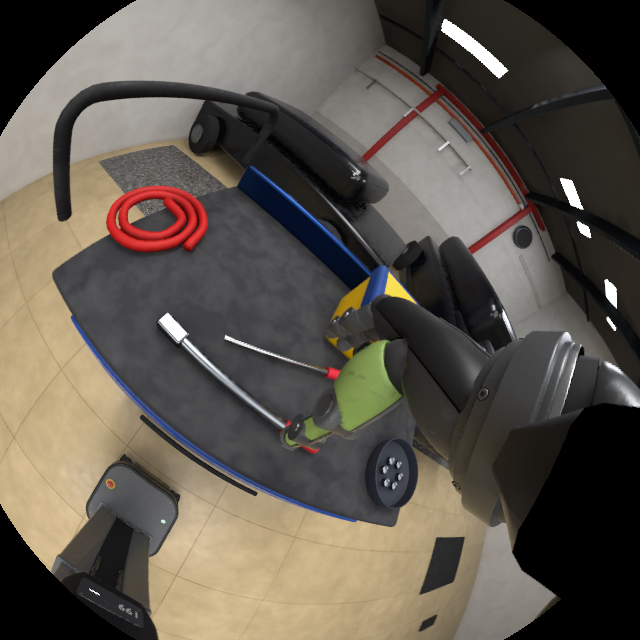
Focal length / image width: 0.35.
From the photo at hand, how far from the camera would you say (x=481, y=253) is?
5.046 m

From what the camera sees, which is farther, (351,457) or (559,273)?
(559,273)

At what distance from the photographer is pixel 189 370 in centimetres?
31.4

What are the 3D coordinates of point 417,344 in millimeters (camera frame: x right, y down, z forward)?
(36, 9, 77)

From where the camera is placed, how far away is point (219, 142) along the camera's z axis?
2.061 metres

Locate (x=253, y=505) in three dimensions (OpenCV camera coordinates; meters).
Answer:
(-0.409, 1.141, 0.990)

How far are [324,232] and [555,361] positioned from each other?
66.0 centimetres

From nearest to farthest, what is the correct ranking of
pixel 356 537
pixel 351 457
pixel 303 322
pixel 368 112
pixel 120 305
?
pixel 120 305 < pixel 351 457 < pixel 303 322 < pixel 356 537 < pixel 368 112

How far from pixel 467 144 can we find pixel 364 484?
263.85 inches

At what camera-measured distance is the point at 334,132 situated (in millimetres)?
4453

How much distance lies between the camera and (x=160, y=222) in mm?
386

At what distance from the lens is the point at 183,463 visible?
0.898 metres

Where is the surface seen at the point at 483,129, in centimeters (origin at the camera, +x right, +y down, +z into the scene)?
(368.8, -429.7, 268.4)

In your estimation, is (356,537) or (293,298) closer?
(293,298)

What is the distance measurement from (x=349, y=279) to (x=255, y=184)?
436mm

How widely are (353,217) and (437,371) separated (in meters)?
2.292

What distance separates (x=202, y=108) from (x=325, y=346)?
384.5cm

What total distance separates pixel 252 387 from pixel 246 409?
43 mm

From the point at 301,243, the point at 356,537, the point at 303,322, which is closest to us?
the point at 303,322

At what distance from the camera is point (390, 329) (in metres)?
0.101

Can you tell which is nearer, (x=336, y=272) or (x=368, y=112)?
(x=336, y=272)

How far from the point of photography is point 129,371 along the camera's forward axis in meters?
0.245

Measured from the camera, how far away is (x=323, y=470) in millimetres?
367
